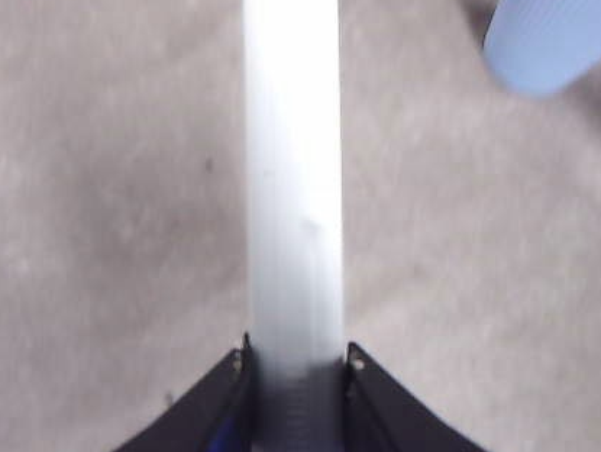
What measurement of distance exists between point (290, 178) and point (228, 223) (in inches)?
8.89

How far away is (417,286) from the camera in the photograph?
13.31 inches

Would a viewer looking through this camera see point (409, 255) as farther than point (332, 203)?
Yes

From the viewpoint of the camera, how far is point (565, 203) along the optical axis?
1.204ft

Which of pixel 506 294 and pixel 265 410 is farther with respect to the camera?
pixel 506 294

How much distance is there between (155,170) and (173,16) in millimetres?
98

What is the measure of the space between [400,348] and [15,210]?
203 mm

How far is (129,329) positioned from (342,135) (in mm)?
158

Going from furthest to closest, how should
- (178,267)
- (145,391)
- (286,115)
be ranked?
(178,267) > (145,391) > (286,115)

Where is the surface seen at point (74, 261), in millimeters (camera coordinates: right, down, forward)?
(-110, 17, 321)

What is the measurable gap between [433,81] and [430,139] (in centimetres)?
3.9

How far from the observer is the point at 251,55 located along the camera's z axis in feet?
0.387

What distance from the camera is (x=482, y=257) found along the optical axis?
349mm

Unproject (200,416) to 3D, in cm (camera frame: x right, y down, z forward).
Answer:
(-1.5, 2.9, 9.8)

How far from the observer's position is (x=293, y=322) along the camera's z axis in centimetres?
11.6

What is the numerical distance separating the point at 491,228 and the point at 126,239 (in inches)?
7.56

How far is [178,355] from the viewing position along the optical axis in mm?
310

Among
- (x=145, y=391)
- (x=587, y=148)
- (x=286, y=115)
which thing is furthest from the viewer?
(x=587, y=148)

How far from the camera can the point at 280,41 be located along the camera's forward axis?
115 mm

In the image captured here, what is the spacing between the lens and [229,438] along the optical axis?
0.338 feet

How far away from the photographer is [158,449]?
0.290 ft

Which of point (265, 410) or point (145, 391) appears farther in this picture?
point (145, 391)

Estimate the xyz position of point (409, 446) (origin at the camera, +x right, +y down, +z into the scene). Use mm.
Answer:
(15, 30, 89)
